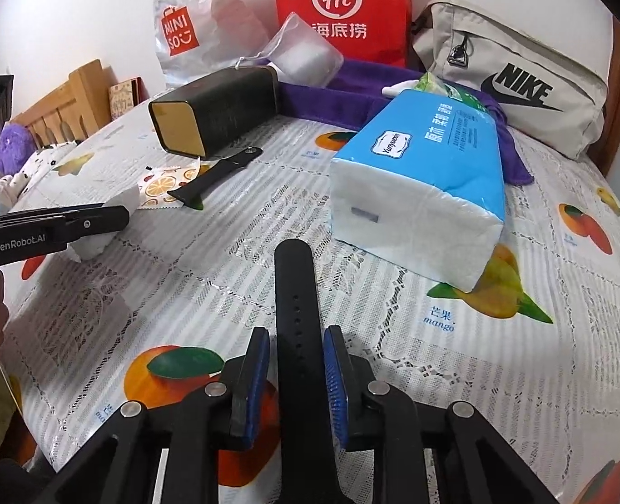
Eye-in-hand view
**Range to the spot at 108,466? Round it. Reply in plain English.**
The camera is separated from the spot at 108,466 by 4 centimetres.

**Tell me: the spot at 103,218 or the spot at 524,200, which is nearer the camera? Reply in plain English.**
Of the spot at 103,218 and the spot at 524,200, nearest the camera position is the spot at 103,218.

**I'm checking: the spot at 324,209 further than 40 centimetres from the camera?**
nope

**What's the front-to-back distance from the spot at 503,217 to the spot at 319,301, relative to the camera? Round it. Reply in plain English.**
The spot at 319,301 sits deeper in the scene than the spot at 503,217, by 4 centimetres.

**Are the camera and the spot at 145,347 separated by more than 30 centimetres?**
nope

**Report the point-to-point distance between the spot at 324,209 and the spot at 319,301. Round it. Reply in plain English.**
The 3D distance between the spot at 324,209 and the spot at 319,301 comes to 7 centimetres.

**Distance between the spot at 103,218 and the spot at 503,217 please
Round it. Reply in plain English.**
As the crow flies, the spot at 103,218 to the spot at 503,217 is 23 centimetres.

